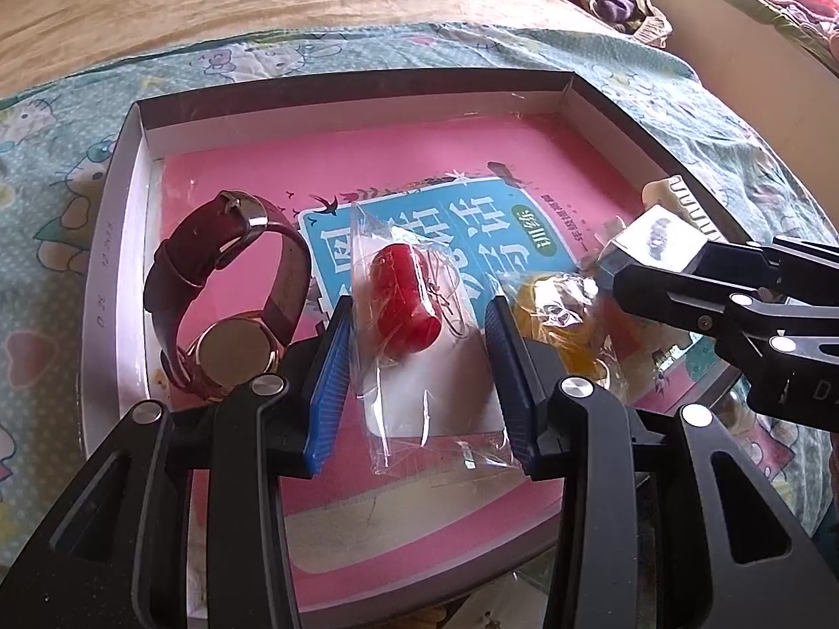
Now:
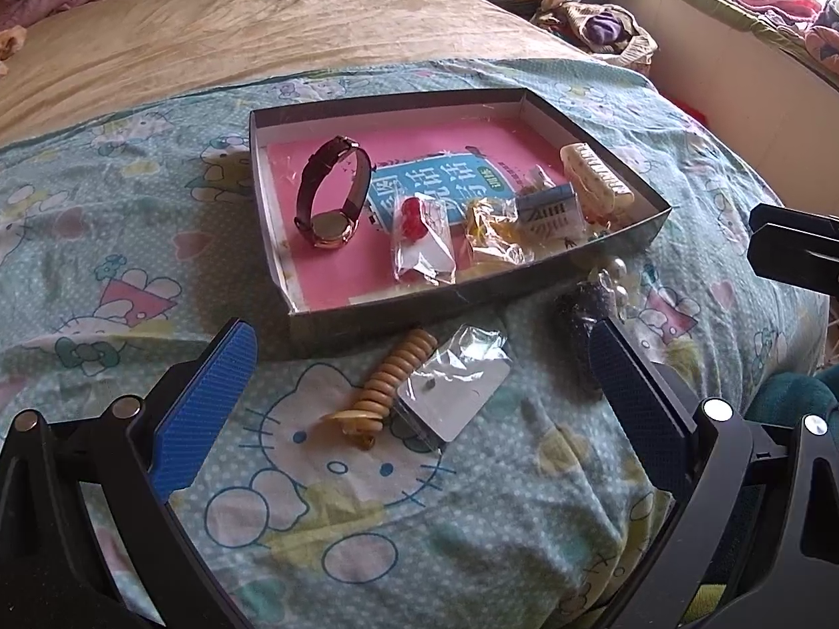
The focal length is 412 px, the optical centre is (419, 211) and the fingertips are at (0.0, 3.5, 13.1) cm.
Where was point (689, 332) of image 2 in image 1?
[784, 471]
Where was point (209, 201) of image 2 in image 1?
[59, 270]
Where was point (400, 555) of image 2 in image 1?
out of view
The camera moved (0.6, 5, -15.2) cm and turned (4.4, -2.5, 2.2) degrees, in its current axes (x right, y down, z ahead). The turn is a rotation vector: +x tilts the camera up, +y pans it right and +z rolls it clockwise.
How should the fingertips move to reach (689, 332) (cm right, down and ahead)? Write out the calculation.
Match in image 1: (784, 471)
Lens distortion: too large to triangulate
Depth by eye ≈ 25.1 cm
Right of the camera ≈ 20.2 cm
Down from the camera ≈ 9.1 cm
Offset = (right, down, depth) − fingertips = (20.2, 9.1, 25.1) − (0.0, 3.5, 13.1) = (20.2, 5.6, 12.0) cm
Would the fingertips close on that exact spot? no
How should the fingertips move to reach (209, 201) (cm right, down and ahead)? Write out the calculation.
Match in image 1: (59, 270)
Lens distortion: too large to triangulate
Depth by eye ≈ 28.7 cm
Right of the camera ≈ -16.1 cm
Down from the camera ≈ -0.8 cm
Offset = (right, down, depth) − fingertips = (-16.1, -0.8, 28.7) − (0.0, 3.5, 13.1) = (-16.1, -4.3, 15.6) cm
Would the fingertips close on that exact spot? no
